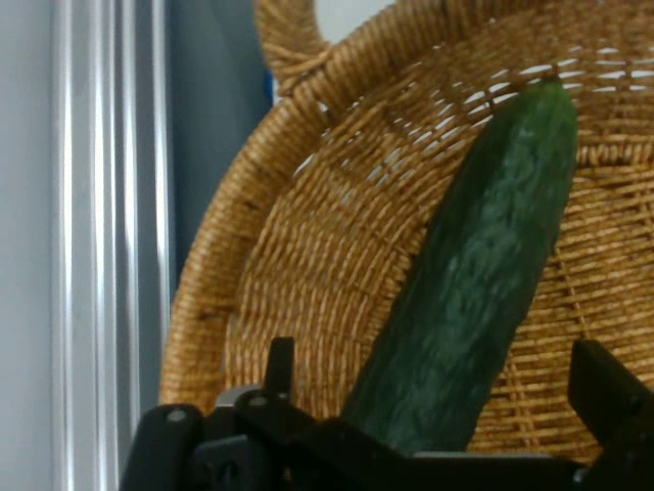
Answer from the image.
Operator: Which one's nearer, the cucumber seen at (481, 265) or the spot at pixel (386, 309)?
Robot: the cucumber seen at (481, 265)
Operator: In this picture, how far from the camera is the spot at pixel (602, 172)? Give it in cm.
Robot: ~21 cm
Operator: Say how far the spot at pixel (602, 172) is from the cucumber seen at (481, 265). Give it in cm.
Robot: ~6 cm
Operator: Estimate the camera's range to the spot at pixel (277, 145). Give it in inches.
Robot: ~8 in
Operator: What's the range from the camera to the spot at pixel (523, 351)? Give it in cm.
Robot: ~22 cm
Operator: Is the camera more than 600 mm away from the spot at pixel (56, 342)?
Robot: no
